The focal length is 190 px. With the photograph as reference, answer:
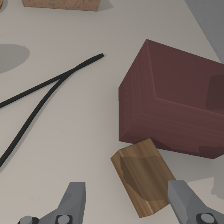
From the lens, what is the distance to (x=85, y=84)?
217mm

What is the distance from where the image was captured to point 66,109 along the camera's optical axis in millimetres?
189

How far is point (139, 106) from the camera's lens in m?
0.159

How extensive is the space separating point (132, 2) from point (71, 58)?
22.8 cm

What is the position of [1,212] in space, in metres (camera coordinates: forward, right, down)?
(0.126, -0.075, 0.068)

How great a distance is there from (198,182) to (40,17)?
0.279 m

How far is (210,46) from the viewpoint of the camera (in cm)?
38.5

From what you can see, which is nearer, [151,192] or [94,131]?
[151,192]

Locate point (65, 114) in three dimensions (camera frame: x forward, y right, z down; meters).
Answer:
(0.185, -0.046, 0.003)

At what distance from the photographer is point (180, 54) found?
0.595 ft

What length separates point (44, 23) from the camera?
0.252m

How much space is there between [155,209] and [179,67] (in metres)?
0.116

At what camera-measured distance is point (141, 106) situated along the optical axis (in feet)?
0.509

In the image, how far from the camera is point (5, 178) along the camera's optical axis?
0.451 feet

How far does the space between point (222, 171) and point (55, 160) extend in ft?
0.588
